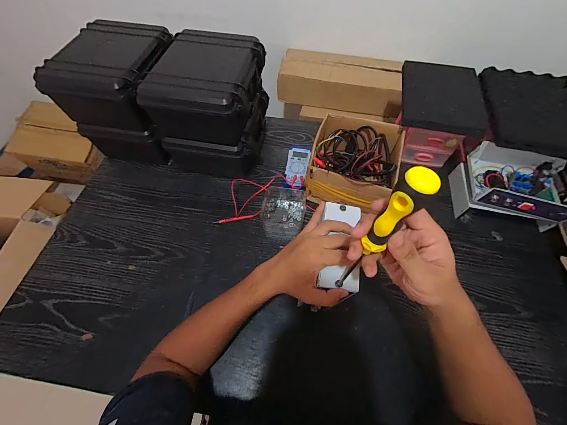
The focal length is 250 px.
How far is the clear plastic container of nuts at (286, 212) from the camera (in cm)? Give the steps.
Endpoints: (283, 187), (283, 244)
Actual size: about 14.7 cm
Size in the image = 244 - 187 = 57 px
Depth = focal length * actual size / size in the image = 250 * 14.7 / 57 = 64.5 cm
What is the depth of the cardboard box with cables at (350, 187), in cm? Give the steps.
Endpoints: (381, 121), (363, 212)
Actual size: about 23.8 cm
Size in the image = sqrt((381 - 363)^2 + (212 - 121)^2) = 93 px
Depth = focal length * actual size / size in the image = 250 * 23.8 / 93 = 64.0 cm
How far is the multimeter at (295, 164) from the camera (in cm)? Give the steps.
Endpoints: (301, 146), (291, 187)
Actual size: about 11.7 cm
Size in the image = sqrt((301 - 291)^2 + (187 - 146)^2) = 42 px
Depth = focal length * actual size / size in the image = 250 * 11.7 / 42 = 69.6 cm
